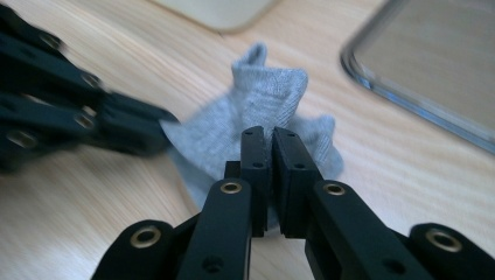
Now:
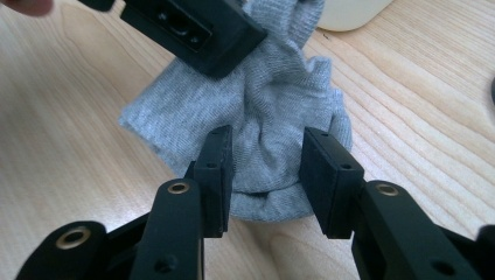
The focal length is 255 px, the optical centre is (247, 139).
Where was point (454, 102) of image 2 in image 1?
[317, 68]
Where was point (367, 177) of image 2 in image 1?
hidden
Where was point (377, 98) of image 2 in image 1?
hidden
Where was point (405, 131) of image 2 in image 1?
hidden
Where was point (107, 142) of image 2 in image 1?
hidden
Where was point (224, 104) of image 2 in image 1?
moved
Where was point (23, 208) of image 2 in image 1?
out of view
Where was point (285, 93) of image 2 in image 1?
moved
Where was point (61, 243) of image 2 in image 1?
on the gripper
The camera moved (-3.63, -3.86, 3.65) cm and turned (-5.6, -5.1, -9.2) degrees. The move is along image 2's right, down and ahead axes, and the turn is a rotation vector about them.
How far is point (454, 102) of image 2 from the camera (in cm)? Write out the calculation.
Match in image 1: (317, 68)
Lens distortion: small
Without the rotation = (317, 68) rotated by (5.6, 5.1, 9.2) degrees = (358, 53)
Disparity in x = 358 - 454 = -96 px
Pixels from centre = 358 - 247 = 111 px
Depth = (focal length × move right - pixels from centre × move ahead) / disparity = (255 × (-3.63) - 111 × 3.65) / (-96) = (-925.65 - 405.15) / (-96) = -1330.8 / (-96) = 13.9 cm
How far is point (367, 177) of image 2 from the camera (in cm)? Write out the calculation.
Match in image 1: hidden, so can't triangulate
Depth ≈ 11.9 cm
